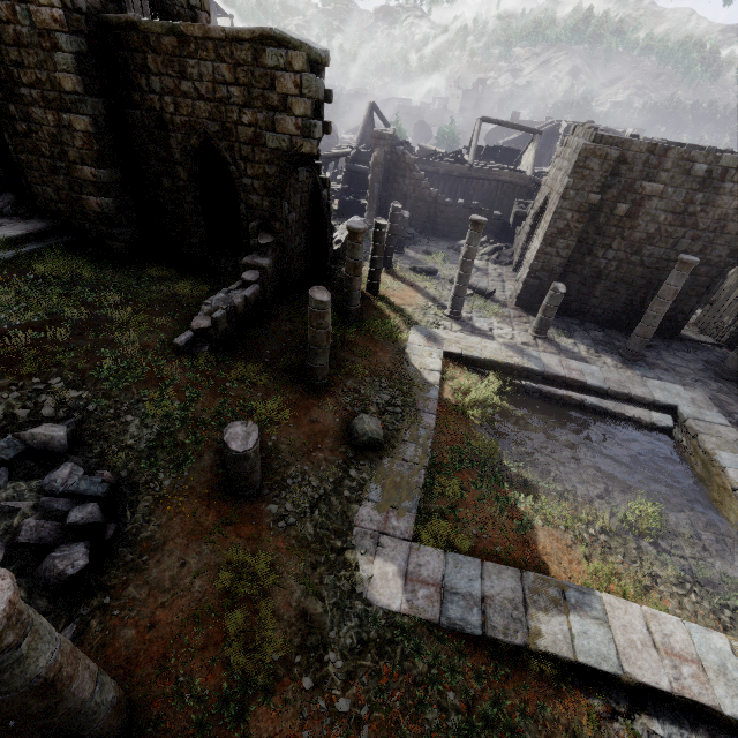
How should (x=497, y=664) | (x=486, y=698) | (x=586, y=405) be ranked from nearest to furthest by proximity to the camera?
1. (x=486, y=698)
2. (x=497, y=664)
3. (x=586, y=405)

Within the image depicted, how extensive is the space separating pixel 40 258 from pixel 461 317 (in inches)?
555

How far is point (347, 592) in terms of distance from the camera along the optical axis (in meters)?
6.14

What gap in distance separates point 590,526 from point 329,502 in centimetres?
587

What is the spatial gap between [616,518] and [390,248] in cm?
1389

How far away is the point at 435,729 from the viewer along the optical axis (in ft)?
16.1

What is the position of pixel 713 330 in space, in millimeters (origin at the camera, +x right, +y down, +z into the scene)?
(15246, -1711, 16344)

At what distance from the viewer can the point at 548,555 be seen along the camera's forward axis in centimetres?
743

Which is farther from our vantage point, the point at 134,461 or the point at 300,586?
the point at 134,461

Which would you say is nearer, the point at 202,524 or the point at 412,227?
the point at 202,524

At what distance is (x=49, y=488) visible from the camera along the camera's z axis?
5.73m

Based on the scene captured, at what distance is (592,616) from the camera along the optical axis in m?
6.15

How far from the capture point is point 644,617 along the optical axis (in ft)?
20.5

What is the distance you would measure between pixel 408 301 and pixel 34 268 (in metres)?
12.1

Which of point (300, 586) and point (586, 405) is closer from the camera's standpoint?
point (300, 586)

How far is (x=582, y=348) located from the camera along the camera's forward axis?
47.7 ft

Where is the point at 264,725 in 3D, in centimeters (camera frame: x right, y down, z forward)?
(-132, 451, 466)

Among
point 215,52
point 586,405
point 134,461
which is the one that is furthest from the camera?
point 586,405

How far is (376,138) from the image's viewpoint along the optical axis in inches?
904

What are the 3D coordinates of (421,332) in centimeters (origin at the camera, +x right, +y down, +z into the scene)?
(189, -131, 1331)

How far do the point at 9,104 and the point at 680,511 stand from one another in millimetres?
20482

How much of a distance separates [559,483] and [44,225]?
16.6 meters

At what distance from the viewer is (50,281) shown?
974 cm
